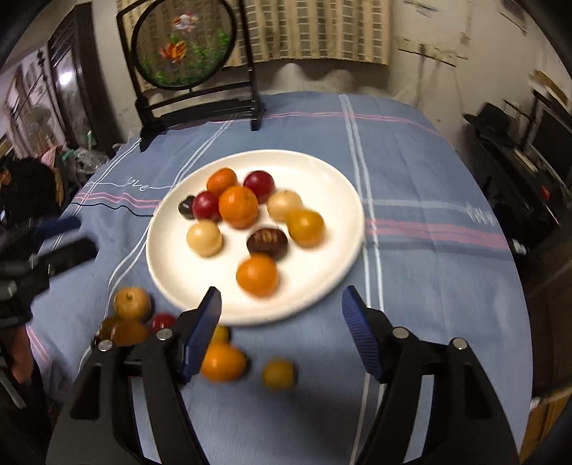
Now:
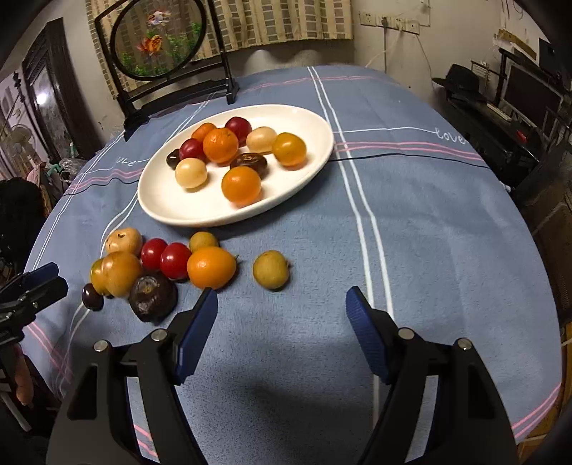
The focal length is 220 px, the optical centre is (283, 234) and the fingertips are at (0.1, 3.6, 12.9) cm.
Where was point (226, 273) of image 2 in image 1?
[235, 372]
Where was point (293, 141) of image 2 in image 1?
[314, 222]
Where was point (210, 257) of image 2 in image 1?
[220, 357]
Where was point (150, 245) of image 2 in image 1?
[159, 320]
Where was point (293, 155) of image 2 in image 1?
[313, 235]
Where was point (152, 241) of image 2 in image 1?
[161, 316]
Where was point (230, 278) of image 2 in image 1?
[239, 376]
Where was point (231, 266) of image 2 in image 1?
[242, 369]
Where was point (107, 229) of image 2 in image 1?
[114, 275]
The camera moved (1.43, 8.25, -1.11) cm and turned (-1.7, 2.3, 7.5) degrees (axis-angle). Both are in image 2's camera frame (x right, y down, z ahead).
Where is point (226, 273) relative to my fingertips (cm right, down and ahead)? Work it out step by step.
In image 1: (235, 372)
Lens distortion: too large to triangulate
Depth ≈ 16.0 cm
Right of the camera ≈ -4.3 cm
Down from the camera ≈ 3.0 cm
Offset = (right, down, depth) - fingertips = (-4.3, 3.0, 16.0) - (0.1, 3.6, 12.9) = (-4.4, -0.6, 3.1) cm
Between the fingers? no
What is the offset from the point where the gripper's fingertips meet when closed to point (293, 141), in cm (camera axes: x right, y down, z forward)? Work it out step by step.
In image 1: (314, 222)
Lens distortion: too large to triangulate
Depth ≈ 22.2 cm
Right of the camera ≈ 1.1 cm
Down from the camera ≈ -9.9 cm
Offset = (right, down, depth) - fingertips = (1.1, -9.9, 22.2) - (0.1, 3.6, 12.9) = (1.0, -13.5, 9.3) cm
Between the fingers? no
